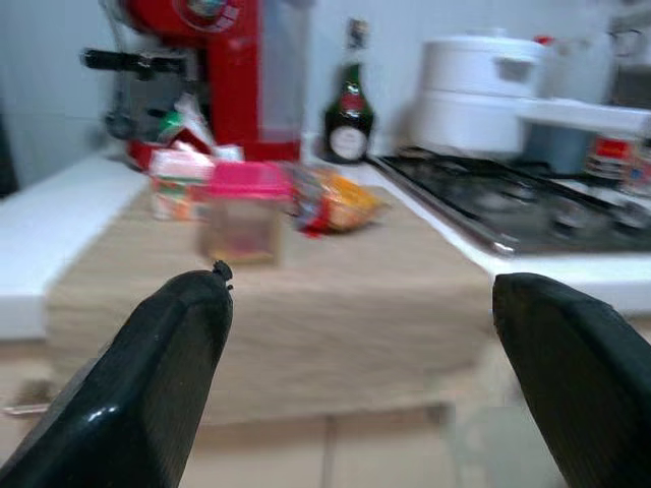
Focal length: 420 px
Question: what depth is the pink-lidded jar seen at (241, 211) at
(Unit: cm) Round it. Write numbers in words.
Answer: Thirty centimetres.

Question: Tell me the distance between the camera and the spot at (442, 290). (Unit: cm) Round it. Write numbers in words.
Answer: Thirty-two centimetres.

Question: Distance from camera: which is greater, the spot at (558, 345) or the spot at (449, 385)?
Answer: The spot at (449, 385).

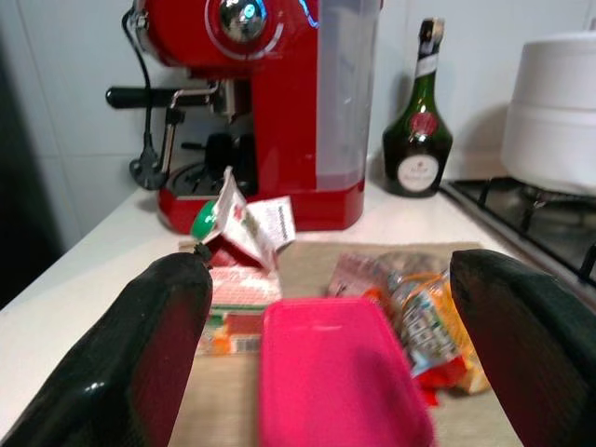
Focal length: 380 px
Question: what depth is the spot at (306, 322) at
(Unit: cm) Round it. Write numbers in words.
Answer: Nineteen centimetres.

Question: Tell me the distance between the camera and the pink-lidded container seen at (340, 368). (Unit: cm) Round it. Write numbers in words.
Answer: Sixteen centimetres.

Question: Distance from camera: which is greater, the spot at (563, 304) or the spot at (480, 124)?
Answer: The spot at (480, 124).

